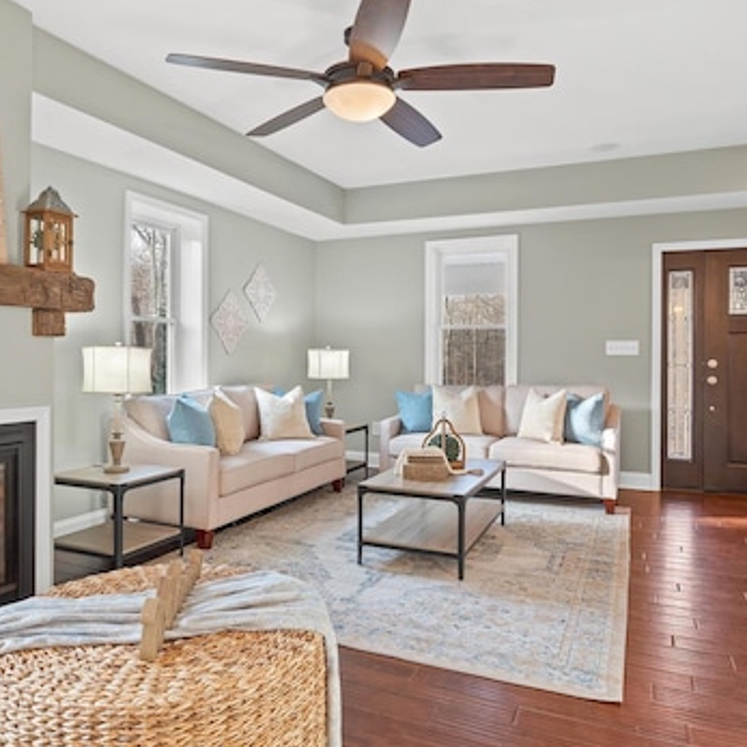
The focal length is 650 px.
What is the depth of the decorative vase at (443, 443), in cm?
415.2
